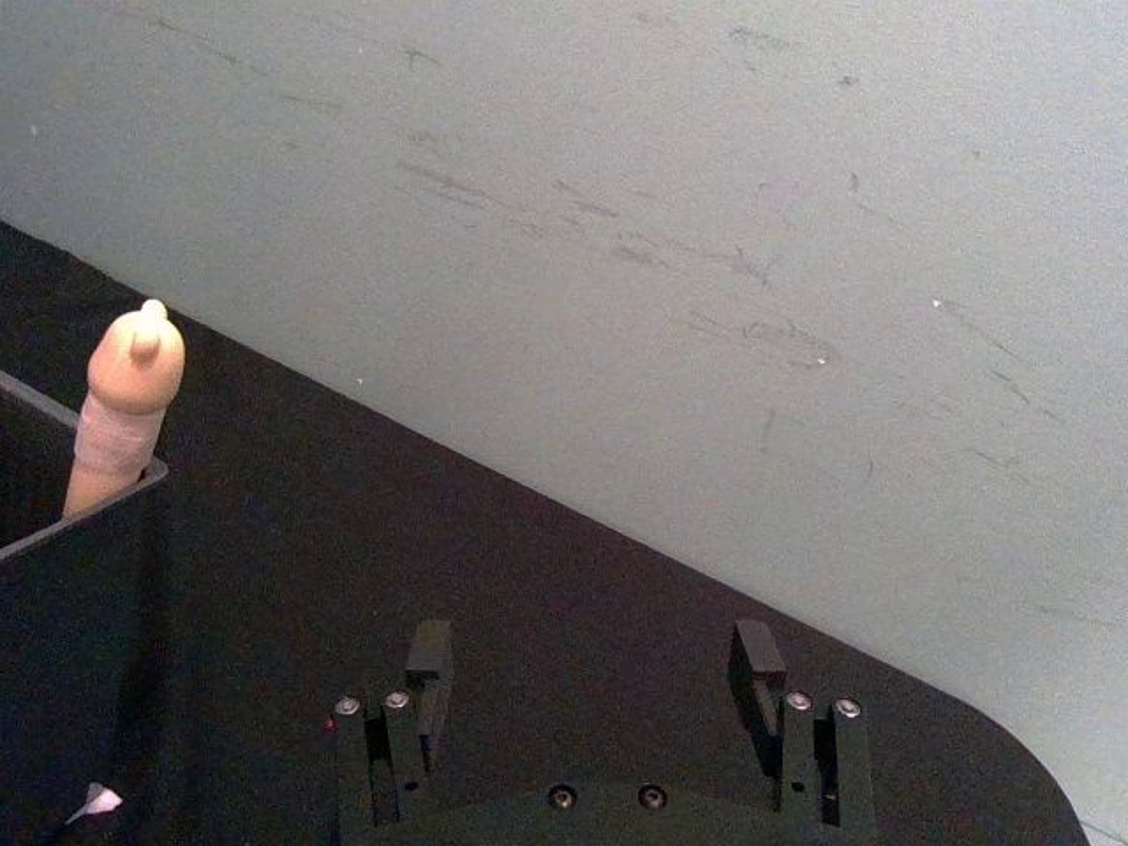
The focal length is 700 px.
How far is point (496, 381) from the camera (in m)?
0.44
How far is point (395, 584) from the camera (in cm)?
33.3
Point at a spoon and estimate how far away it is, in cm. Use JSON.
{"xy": [129, 406], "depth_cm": 14.2}
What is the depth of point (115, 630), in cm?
17.3
